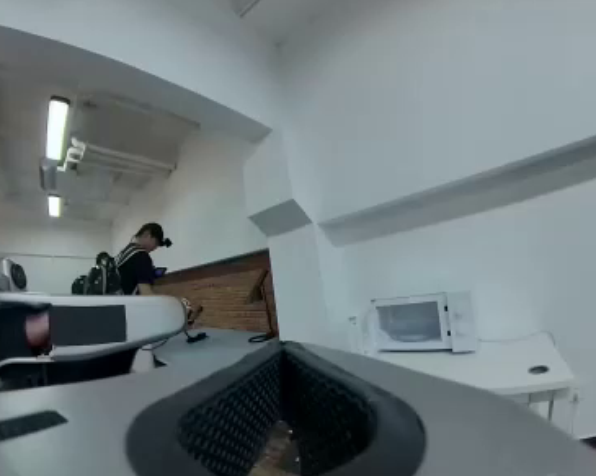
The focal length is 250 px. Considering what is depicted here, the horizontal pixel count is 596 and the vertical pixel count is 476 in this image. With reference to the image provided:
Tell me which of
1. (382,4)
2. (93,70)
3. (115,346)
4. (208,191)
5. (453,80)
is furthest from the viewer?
(208,191)

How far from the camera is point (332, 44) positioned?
1425 mm

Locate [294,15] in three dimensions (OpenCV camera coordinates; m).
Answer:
(-0.015, -1.737, 1.493)

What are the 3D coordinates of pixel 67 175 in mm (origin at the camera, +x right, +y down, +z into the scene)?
(-3364, -860, 2713)

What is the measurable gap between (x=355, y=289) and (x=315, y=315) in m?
0.29

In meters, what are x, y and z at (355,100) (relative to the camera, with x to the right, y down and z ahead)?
(0.347, -0.818, 1.319)

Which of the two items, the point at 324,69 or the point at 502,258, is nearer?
the point at 502,258

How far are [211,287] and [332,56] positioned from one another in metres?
2.37

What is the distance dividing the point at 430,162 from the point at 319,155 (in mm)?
666

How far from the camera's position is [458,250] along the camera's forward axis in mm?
1131

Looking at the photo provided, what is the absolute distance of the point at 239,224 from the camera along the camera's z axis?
2020 millimetres

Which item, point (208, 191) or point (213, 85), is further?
point (208, 191)

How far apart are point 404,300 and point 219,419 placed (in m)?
1.09

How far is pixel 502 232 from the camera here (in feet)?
3.27

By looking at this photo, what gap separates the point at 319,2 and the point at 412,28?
32.76 inches

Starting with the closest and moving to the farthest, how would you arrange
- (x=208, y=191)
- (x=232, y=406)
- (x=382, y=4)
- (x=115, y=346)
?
(x=232, y=406) < (x=115, y=346) < (x=382, y=4) < (x=208, y=191)

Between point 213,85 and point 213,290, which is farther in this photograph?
point 213,290

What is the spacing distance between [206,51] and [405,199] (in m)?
1.43

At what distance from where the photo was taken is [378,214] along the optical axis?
4.624 ft

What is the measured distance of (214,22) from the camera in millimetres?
1248

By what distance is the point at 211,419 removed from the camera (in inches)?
2.70

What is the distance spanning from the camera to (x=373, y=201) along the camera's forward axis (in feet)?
4.13

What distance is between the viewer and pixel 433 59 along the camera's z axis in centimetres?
101.8
